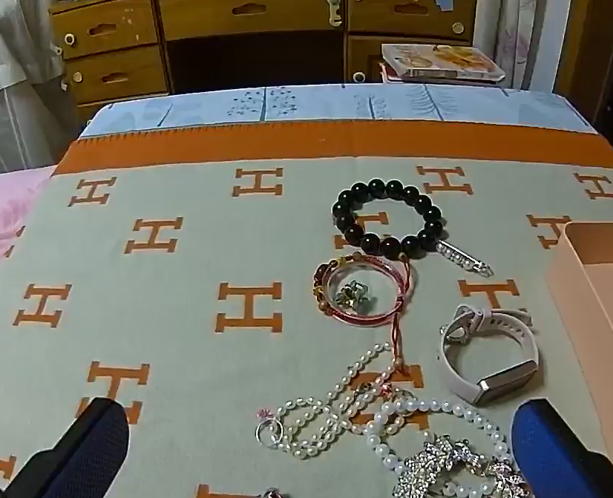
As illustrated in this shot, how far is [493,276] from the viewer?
323mm

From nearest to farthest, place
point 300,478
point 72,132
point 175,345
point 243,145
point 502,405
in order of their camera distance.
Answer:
1. point 300,478
2. point 502,405
3. point 175,345
4. point 243,145
5. point 72,132

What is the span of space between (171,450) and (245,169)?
0.913 ft

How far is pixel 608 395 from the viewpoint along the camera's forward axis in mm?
223

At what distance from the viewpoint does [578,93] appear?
87.4 centimetres

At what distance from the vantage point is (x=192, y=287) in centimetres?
33.0

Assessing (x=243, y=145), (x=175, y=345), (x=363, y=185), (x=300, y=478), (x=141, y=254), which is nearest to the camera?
(x=300, y=478)

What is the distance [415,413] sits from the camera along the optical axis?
0.816ft

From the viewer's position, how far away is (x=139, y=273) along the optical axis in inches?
13.48

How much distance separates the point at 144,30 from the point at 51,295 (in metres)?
1.030

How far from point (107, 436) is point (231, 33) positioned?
1205 mm

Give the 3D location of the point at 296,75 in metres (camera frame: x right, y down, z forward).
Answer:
(-0.030, -0.507, 1.266)

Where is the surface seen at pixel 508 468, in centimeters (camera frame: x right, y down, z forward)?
(11.4, 12.2, 21.6)

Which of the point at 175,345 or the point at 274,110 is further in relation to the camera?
the point at 274,110

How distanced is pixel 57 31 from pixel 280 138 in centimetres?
105.5

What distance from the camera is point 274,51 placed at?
121.3cm

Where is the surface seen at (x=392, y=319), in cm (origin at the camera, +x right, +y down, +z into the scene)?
(5.7, 4.7, 29.9)

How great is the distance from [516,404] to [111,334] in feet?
0.902

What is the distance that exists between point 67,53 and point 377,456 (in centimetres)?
135.7

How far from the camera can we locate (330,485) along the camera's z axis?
22.0cm

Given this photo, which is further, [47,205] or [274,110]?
[274,110]

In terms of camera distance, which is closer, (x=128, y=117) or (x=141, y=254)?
(x=141, y=254)

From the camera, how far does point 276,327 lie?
300 mm
